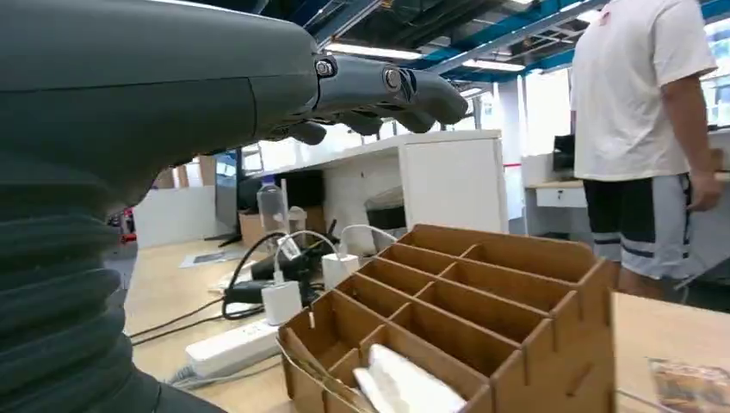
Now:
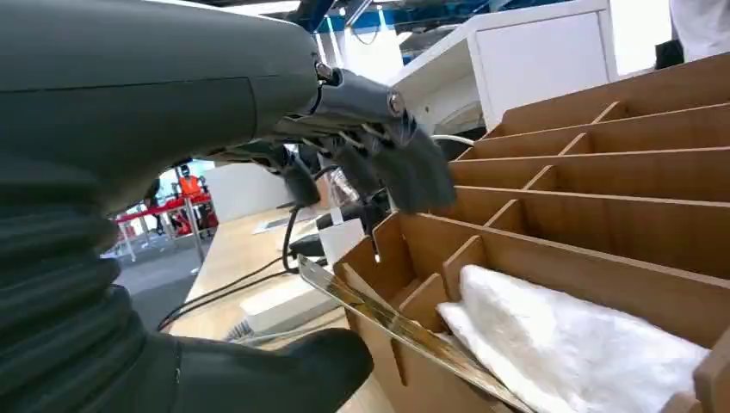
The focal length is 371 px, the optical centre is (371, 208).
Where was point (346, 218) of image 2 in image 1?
[285, 278]
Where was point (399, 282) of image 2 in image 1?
[327, 343]
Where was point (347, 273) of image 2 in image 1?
[289, 336]
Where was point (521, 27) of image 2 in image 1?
[438, 145]
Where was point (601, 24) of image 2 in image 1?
[496, 148]
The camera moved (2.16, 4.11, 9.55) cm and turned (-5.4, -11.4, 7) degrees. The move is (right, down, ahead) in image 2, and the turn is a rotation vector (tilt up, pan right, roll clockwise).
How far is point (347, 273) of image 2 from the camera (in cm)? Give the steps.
In image 1: (289, 336)
Lens distortion: small
Without the rotation = (289, 336) rotated by (5.4, 11.4, -7) degrees = (378, 300)
Parallax in x = 378 - 347 = 31 px
Pixels from centre = 378 - 371 = 7 px
Depth = (focal length × move right - pixels from centre × move ahead) / parallax = (371 × 2.16 - 7 × 9.55) / 31 = (801.36 - 66.85) / 31 = 734.51 / 31 = 23.7 cm
